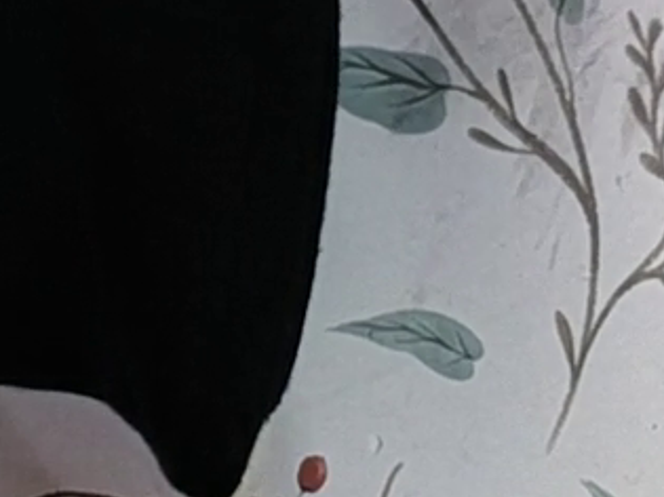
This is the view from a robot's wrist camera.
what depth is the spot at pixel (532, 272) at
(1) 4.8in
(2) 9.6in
(1)
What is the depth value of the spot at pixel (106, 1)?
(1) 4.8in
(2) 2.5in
(1)
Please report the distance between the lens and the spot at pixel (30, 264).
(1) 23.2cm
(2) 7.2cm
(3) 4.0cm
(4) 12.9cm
(4)
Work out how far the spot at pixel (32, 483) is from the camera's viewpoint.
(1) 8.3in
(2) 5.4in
(2)
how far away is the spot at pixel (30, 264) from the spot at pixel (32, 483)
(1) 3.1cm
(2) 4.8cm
(2)
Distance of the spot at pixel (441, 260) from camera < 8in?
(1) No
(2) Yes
(2)
